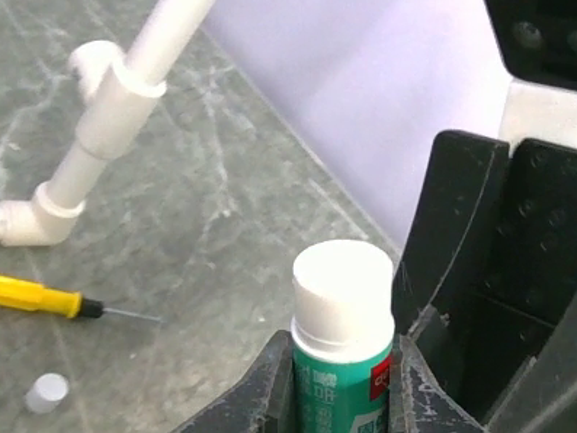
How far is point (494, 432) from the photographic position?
0.475 feet

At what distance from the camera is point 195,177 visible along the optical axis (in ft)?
2.16

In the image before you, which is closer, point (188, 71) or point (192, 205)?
point (192, 205)

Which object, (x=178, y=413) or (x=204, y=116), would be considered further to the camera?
(x=204, y=116)

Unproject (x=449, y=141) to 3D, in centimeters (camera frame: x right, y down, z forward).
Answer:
(4.9, -2.2, 18.6)

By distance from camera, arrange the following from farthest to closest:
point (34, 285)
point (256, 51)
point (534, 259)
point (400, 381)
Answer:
point (256, 51)
point (34, 285)
point (534, 259)
point (400, 381)

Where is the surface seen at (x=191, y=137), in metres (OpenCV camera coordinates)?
(-0.100, -0.082, 0.696)

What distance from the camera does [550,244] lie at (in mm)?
176

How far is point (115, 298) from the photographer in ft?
1.69

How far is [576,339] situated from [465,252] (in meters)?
0.04

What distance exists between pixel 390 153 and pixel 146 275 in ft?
1.29

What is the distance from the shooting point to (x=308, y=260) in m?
0.11

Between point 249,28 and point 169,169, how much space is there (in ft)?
1.03

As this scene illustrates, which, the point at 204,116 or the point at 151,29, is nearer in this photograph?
the point at 151,29

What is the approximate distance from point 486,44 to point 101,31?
0.42 meters

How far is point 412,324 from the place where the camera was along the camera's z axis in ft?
0.57

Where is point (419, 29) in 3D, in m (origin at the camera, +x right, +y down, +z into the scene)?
(0.156, -0.220, 0.747)

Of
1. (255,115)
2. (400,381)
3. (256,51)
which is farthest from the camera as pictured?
(256,51)

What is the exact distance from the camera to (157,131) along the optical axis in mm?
670

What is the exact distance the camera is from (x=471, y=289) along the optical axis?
18.7 centimetres

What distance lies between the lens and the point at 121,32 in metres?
0.74

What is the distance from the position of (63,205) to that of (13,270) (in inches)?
2.41

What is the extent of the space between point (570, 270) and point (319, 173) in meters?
0.63
